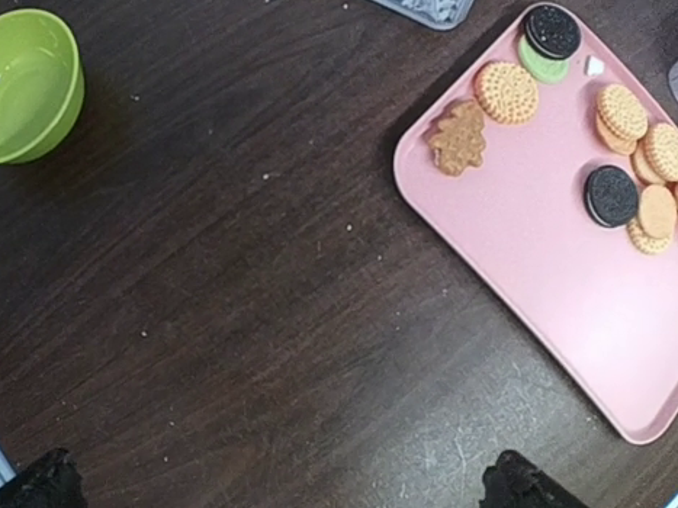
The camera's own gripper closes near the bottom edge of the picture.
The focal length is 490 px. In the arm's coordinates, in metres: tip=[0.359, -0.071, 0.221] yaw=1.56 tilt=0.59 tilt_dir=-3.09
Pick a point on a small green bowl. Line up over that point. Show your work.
Small green bowl: pixel (12, 90)
Spot straight below the gripper: (296, 371)
Offset right in the picture: about -0.209 m
Offset up in the picture: about 0.194 m
Picture right, in the arm's axes = (cos(yaw), sin(yaw)) = (cos(1.56), sin(1.56)) = (0.011, 1.000)
Picture up, in the arm's axes = (-sin(yaw), cos(yaw)) = (-1.000, 0.011)
Move = offset right * picture right + offset up * picture up = -0.209 * (0.011, 1.000) + 0.194 * (-1.000, 0.011) = (-0.196, -0.207) m
Goal = tip + move = (0.359, -0.071) + (-0.196, -0.207) = (0.163, -0.278) m
Length of the move = sqrt((-0.196)^2 + (-0.207)^2) = 0.285 m
Lined up to begin with (within 0.02 m)? 0.285 >= 0.02, so no
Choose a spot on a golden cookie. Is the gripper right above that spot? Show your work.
Golden cookie: pixel (505, 87)
Spot straight below the gripper: (296, 371)
Offset right in the picture: about 0.150 m
Offset up in the picture: about 0.189 m
Picture right, in the arm's axes = (cos(yaw), sin(yaw)) = (cos(1.56), sin(1.56)) = (0.011, 1.000)
Picture up, in the arm's axes = (-sin(yaw), cos(yaw)) = (-1.000, 0.011)
Move = offset right * picture right + offset up * picture up = 0.150 * (0.011, 1.000) + 0.189 * (-1.000, 0.011) = (-0.187, 0.152) m
Goal = tip + move = (0.359, -0.071) + (-0.187, 0.152) = (0.172, 0.081) m
Length of the move = sqrt((-0.187)^2 + 0.152^2) = 0.241 m
Lined up (within 0.02 m)? 0.241 >= 0.02, so no
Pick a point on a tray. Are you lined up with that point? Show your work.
Tray: pixel (619, 312)
Spot straight below the gripper: (296, 371)
Offset right in the picture: about 0.240 m
Offset up in the picture: about 0.028 m
Picture right, in the arm's axes = (cos(yaw), sin(yaw)) = (cos(1.56), sin(1.56)) = (0.011, 1.000)
Picture up, in the arm's axes = (-sin(yaw), cos(yaw)) = (-1.000, 0.011)
Move = offset right * picture right + offset up * picture up = 0.240 * (0.011, 1.000) + 0.028 * (-1.000, 0.011) = (-0.025, 0.240) m
Goal = tip + move = (0.359, -0.071) + (-0.025, 0.240) = (0.334, 0.169) m
Length of the move = sqrt((-0.025)^2 + 0.240^2) = 0.241 m
Lined up (within 0.02 m)? 0.241 >= 0.02, so no
